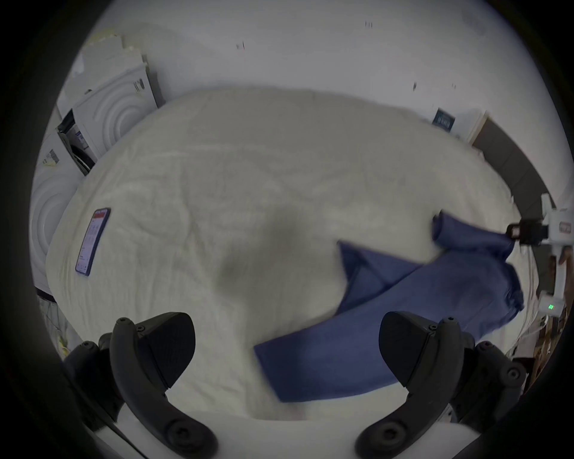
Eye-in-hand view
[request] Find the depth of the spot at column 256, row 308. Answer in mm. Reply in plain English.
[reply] Measured from the camera, the spot at column 256, row 308 is 181 mm away.
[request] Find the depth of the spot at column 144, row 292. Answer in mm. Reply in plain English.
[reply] Measured from the camera, the spot at column 144, row 292 is 177 mm away.
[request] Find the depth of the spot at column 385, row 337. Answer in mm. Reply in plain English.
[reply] Measured from the camera, the spot at column 385, row 337 is 70 mm away.
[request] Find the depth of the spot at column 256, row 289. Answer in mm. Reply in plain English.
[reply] Measured from the camera, the spot at column 256, row 289 is 192 mm away.
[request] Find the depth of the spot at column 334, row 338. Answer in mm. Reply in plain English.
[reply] Measured from the camera, the spot at column 334, row 338 is 163 mm away.
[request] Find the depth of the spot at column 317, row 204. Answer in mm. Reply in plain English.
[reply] Measured from the camera, the spot at column 317, row 204 is 256 mm away.
